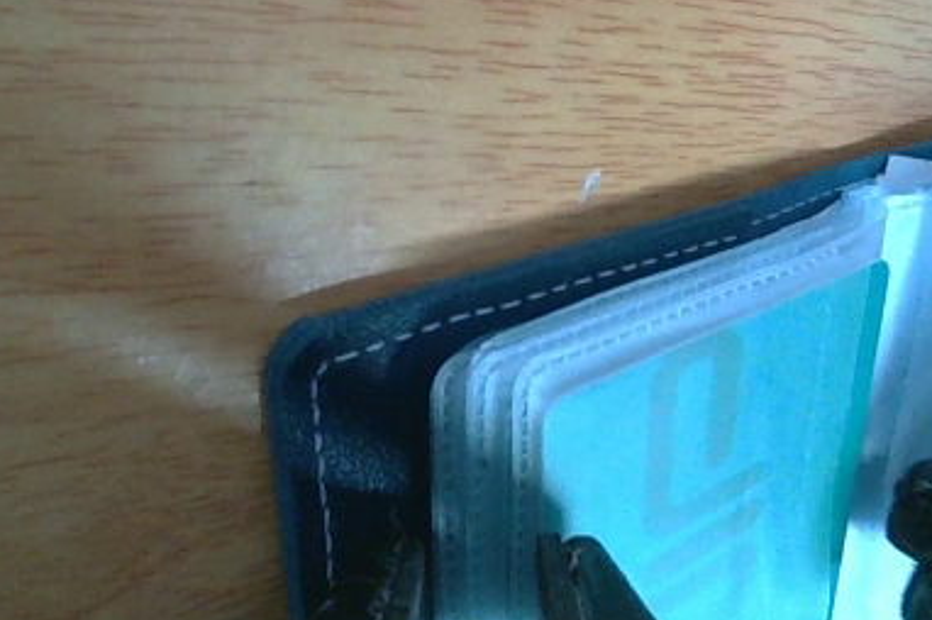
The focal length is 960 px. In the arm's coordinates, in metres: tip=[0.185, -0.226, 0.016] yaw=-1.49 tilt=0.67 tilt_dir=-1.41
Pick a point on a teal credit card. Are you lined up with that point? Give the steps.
Teal credit card: at (703, 460)
Where the gripper would land, going straight down: (481, 590)
Offset right in the image ≈ 0.029 m
Offset up in the image ≈ 0.006 m
Image right, in the arm's axes = (cos(yaw), sin(yaw)) = (cos(-1.49), sin(-1.49)) = (0.081, -0.997)
Image up, in the arm's axes = (-sin(yaw), cos(yaw)) = (0.997, 0.081)
Move = offset right × image right + offset up × image up = 0.029 × (0.081, -0.997) + 0.006 × (0.997, 0.081) = (0.008, -0.028) m
New position = tip + move = (0.185, -0.226) + (0.008, -0.028) = (0.193, -0.254) m
Distance to move = √(0.008² + (-0.028)²) = 0.029 m
Lined up (within 0.02 m)? 0.029 ≥ 0.02, so no
